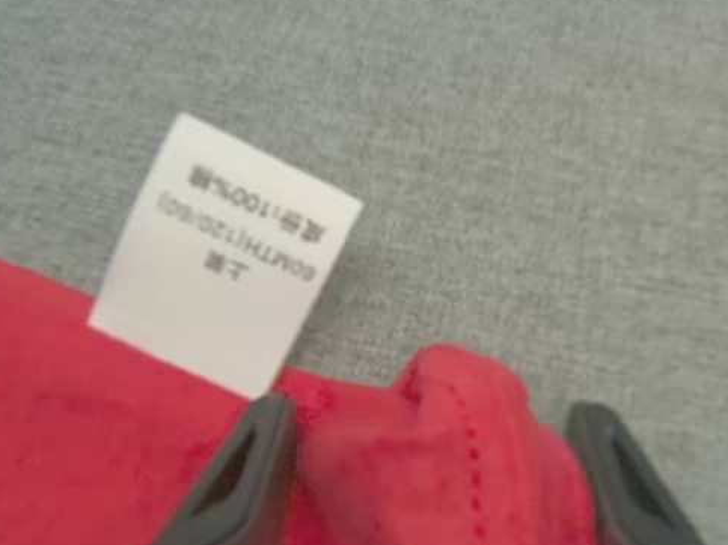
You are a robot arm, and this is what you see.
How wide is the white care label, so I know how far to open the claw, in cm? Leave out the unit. 2.7
